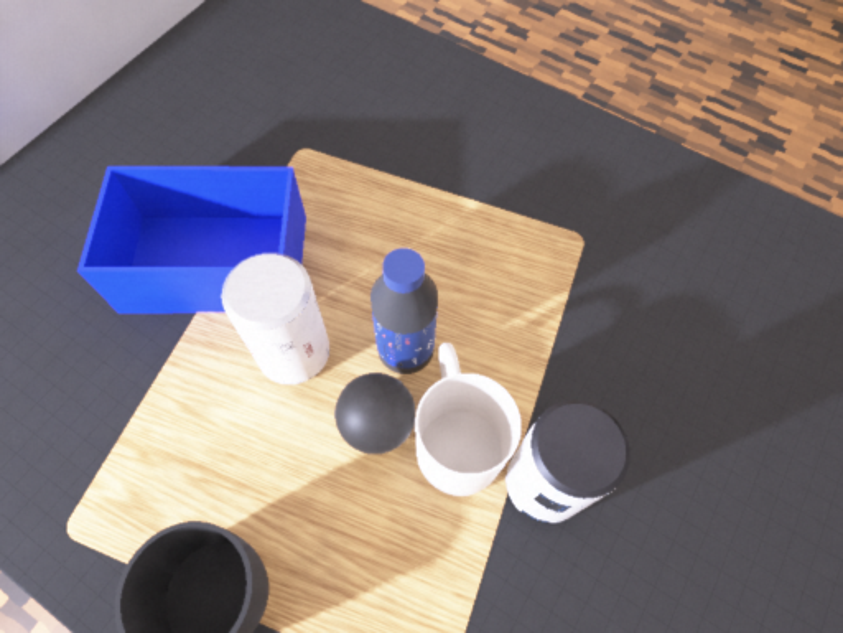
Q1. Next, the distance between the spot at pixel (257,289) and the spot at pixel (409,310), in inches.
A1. 4.5

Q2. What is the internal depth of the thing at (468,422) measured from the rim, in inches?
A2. 3.3

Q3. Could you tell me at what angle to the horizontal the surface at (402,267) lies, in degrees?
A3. 0

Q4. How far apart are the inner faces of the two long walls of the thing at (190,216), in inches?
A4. 4.1

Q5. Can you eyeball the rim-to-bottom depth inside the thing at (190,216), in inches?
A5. 2.9

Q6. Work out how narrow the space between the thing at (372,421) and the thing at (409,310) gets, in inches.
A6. 0.7

